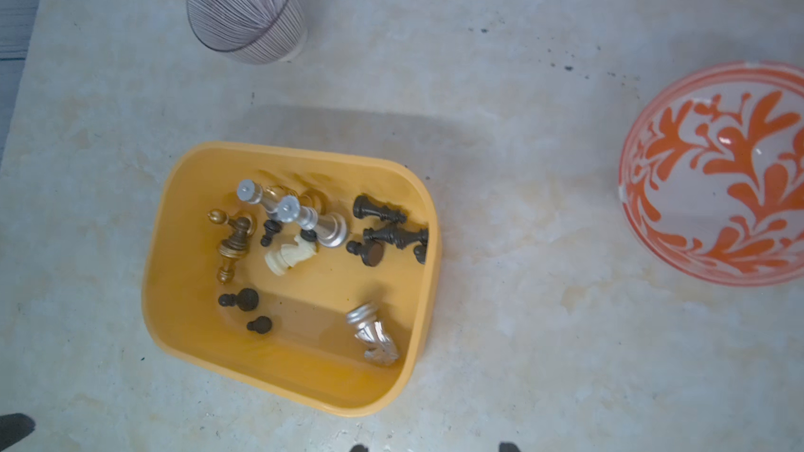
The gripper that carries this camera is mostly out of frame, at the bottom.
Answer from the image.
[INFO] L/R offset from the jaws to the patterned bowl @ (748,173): 20 cm right
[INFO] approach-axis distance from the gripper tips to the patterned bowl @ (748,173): 14 cm
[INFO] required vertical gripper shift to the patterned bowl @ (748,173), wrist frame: 5 cm up
